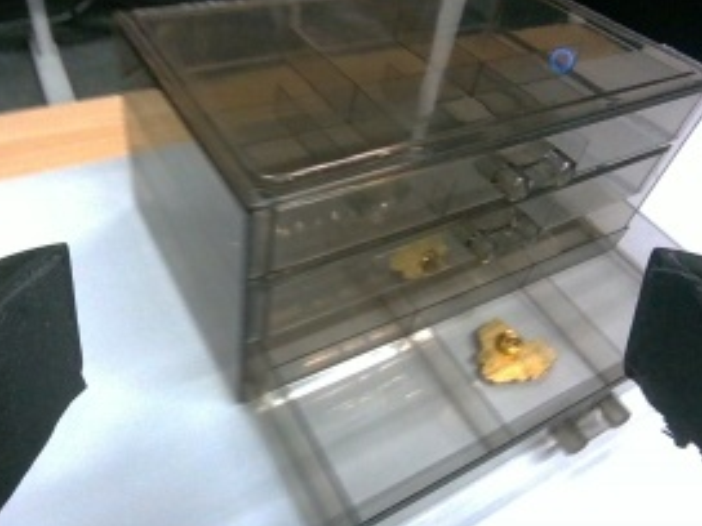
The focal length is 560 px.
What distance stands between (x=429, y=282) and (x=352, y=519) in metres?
0.10

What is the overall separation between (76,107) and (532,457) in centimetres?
34.5

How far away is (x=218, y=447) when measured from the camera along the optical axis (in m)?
0.21

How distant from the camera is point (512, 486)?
0.22 m

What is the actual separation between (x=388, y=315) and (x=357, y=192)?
0.08 meters

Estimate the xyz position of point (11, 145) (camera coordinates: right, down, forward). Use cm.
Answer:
(-21.1, -7.3, 32.7)

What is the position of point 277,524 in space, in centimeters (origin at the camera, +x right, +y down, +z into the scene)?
(-2.6, 9.1, 19.6)

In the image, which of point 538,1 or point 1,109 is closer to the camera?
point 538,1

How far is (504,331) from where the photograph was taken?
0.27 meters

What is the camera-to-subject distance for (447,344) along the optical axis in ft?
0.86

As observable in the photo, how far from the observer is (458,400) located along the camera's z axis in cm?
24.2

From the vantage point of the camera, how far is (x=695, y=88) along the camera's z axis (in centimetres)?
24.9

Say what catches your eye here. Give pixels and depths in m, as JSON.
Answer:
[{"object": "gold trinket", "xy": [514, 354], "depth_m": 0.258}]

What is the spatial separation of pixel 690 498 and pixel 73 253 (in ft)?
0.93

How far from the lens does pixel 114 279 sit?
0.824 ft

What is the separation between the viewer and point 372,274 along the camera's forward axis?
0.686 ft

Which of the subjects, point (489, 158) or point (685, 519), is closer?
point (489, 158)

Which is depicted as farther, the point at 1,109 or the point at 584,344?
the point at 1,109
